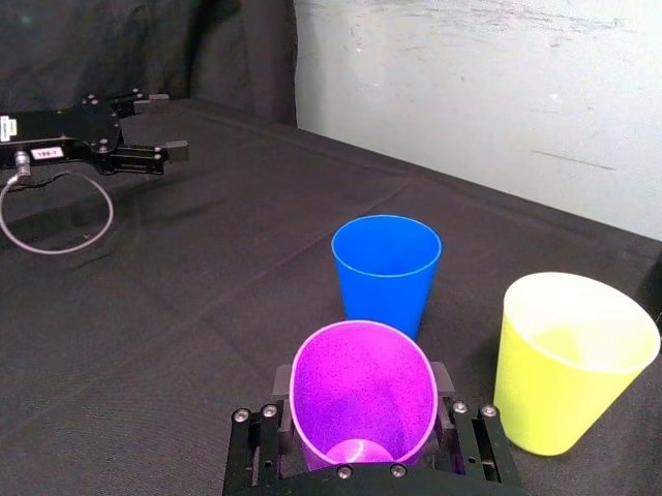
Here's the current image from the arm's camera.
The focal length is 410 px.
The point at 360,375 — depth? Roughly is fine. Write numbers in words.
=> Nineteen centimetres.
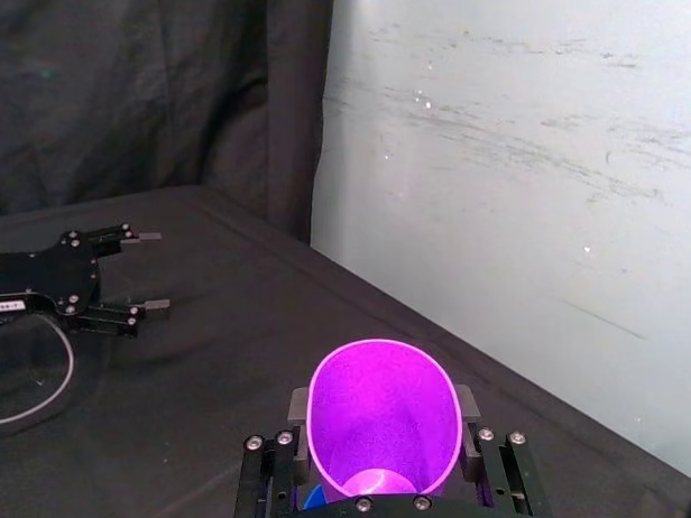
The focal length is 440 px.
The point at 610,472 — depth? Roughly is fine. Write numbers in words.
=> Thirty-four centimetres.
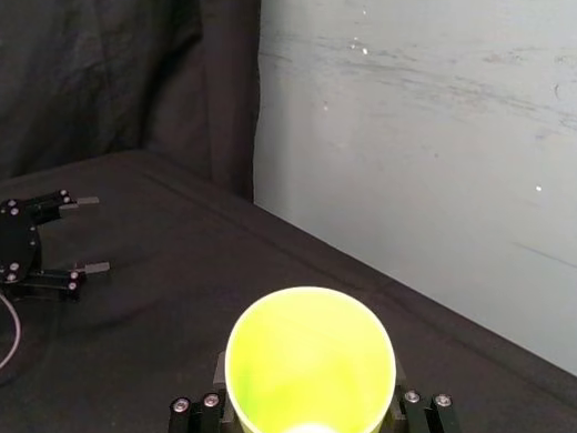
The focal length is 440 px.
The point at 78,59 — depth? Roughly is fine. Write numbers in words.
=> Seventy centimetres.
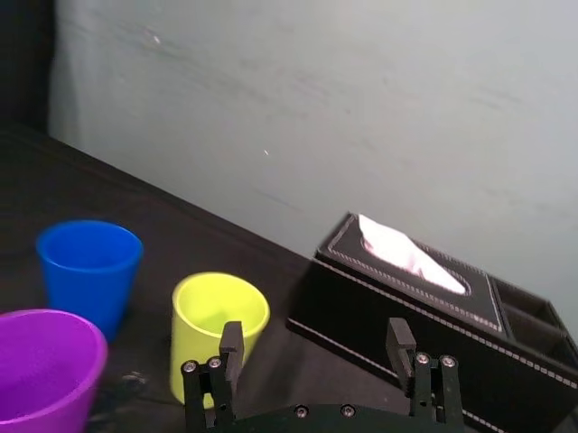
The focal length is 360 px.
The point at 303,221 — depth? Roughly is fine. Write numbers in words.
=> Seventy-six centimetres.
